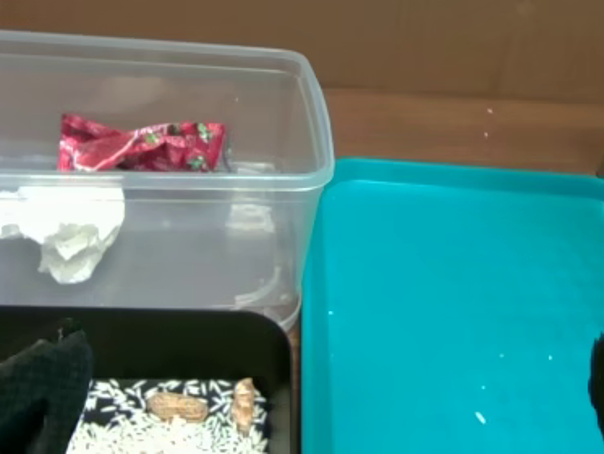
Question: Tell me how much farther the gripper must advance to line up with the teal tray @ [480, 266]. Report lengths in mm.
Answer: Looks like 233 millimetres.

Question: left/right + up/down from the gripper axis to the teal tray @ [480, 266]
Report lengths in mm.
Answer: The gripper should go 98 millimetres right and 158 millimetres down.

